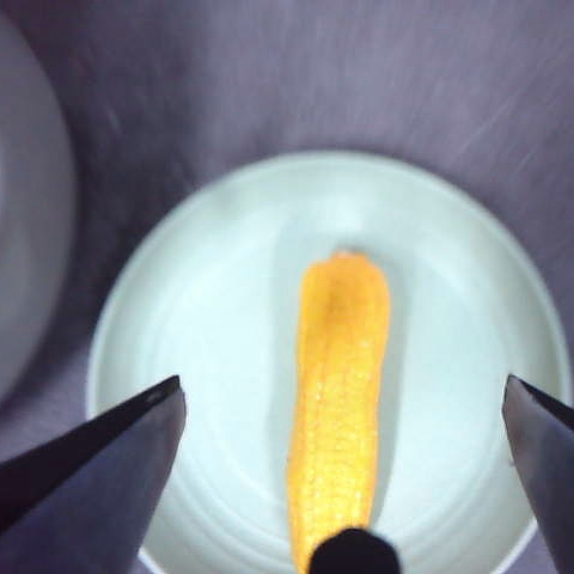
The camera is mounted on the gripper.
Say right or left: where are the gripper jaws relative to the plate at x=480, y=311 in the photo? left
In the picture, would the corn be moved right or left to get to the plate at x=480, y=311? right
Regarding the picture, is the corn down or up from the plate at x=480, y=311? down
